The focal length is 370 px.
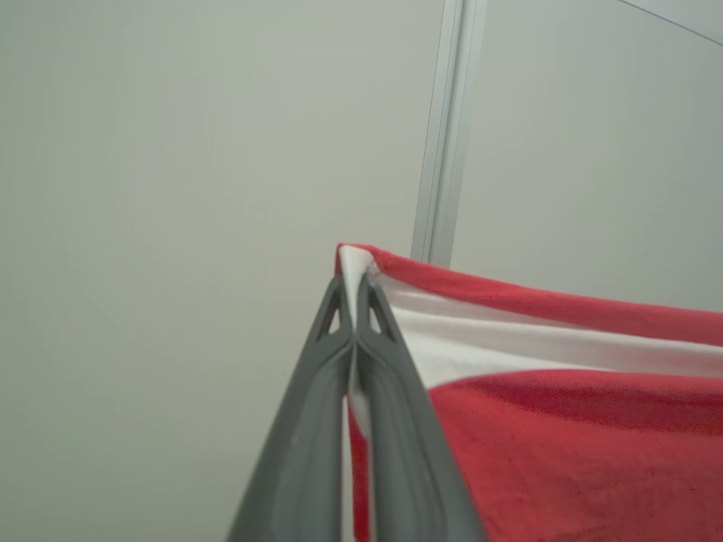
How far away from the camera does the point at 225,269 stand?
46.4cm

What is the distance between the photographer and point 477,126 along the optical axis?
1.837ft

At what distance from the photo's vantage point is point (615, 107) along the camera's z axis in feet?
2.039

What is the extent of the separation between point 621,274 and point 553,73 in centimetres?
36.6

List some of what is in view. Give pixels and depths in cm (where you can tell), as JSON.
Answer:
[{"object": "cloth", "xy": [634, 452]}, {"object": "upright metal strip", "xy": [443, 128], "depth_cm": 54.5}, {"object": "pale wall", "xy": [107, 189], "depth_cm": 42.2}]

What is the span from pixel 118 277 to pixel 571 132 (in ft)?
2.304

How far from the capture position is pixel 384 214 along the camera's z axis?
1.712 feet

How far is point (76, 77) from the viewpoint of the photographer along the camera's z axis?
40.6 cm

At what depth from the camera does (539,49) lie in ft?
1.903

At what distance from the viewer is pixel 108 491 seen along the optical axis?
0.432 m

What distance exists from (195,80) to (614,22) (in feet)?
2.274

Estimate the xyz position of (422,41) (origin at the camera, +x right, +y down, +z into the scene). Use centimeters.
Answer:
(8.9, -33.5, 52.4)

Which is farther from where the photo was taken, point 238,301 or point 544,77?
point 544,77

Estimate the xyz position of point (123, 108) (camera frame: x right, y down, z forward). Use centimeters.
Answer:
(-27.9, -19.1, 42.3)

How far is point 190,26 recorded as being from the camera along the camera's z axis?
0.438m

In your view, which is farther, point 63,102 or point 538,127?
point 538,127

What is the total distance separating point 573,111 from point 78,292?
0.762 meters

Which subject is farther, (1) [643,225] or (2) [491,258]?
(1) [643,225]
